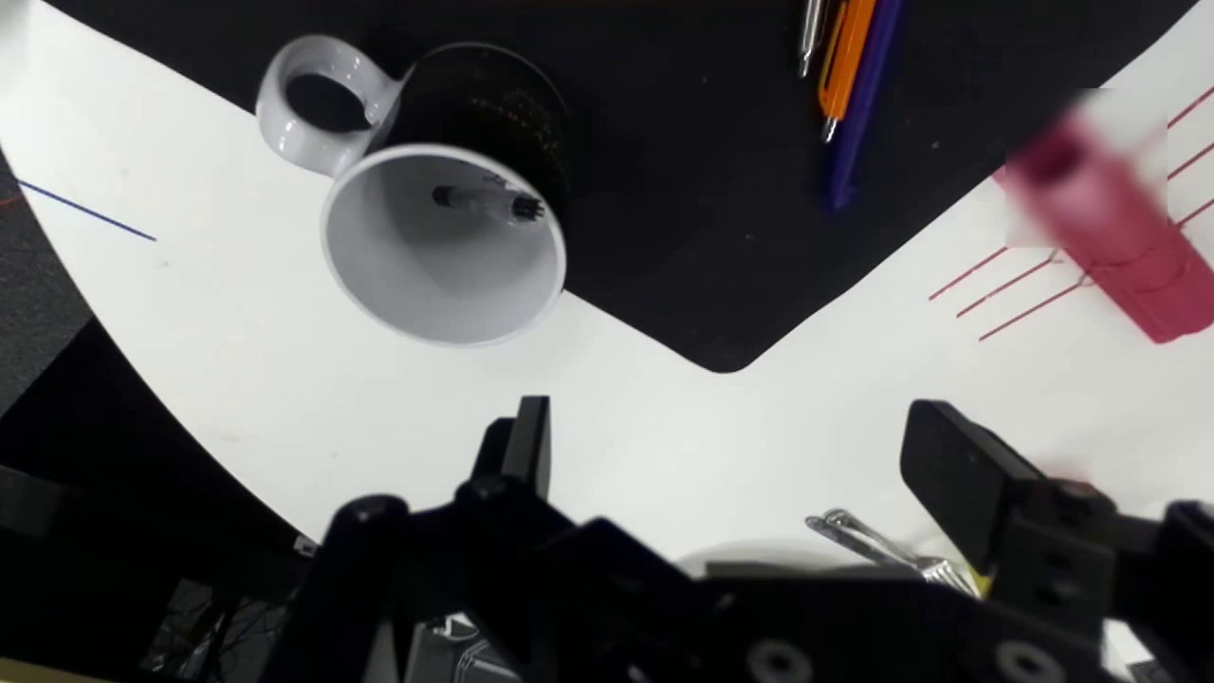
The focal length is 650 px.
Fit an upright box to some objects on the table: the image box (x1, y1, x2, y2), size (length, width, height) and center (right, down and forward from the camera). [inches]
- black and white mug: [256, 35, 569, 346]; [4.3, 3.4, 3.9]; [-2.8, -2.6, 10.6] in

